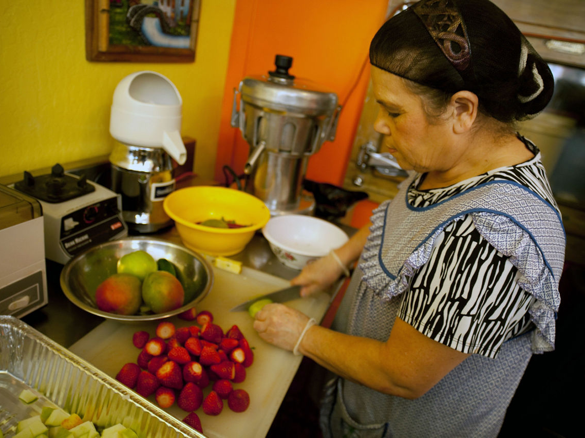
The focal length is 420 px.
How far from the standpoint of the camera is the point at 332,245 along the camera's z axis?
1.44m

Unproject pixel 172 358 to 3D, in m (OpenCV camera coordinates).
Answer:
(-0.23, 0.27, 0.80)

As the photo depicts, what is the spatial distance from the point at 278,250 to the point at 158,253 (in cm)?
36

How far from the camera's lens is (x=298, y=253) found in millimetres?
1247

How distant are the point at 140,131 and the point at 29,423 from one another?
723 mm

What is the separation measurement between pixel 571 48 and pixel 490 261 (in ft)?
4.99

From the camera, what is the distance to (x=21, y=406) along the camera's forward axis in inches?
27.6

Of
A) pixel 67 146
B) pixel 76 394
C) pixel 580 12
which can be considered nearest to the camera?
pixel 76 394

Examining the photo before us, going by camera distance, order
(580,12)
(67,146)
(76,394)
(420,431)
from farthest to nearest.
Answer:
(580,12) > (67,146) > (420,431) > (76,394)

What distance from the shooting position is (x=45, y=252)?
0.98 metres

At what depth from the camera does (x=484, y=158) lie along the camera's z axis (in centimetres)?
81

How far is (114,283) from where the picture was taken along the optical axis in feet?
2.92

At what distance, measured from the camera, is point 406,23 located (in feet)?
2.39

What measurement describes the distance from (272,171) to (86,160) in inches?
23.7

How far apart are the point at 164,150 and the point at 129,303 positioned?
1.59 feet

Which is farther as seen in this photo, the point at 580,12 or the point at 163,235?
the point at 580,12

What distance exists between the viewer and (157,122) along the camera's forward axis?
1117 millimetres

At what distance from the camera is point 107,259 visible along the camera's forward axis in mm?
1026

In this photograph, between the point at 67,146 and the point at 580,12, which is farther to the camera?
the point at 580,12

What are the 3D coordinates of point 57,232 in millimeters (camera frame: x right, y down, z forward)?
(-533, 30, 946)

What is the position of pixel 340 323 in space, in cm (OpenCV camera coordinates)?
(14, 31, 123)

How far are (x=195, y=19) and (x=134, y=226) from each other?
0.84m

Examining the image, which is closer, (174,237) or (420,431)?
(420,431)
